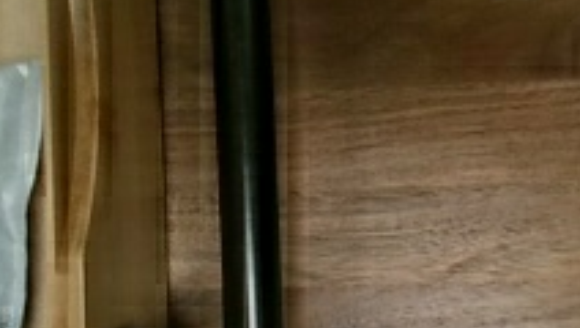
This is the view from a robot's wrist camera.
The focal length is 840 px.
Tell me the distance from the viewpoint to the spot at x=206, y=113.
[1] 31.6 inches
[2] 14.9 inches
2
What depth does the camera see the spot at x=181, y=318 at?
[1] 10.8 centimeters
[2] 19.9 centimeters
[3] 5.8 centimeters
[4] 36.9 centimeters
4
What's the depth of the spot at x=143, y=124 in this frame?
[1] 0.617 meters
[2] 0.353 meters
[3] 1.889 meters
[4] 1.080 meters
2
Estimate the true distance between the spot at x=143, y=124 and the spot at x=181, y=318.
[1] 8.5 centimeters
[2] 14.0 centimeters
1
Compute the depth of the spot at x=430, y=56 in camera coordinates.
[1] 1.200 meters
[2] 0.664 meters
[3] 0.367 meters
3
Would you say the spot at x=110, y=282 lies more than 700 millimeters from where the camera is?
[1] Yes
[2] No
2
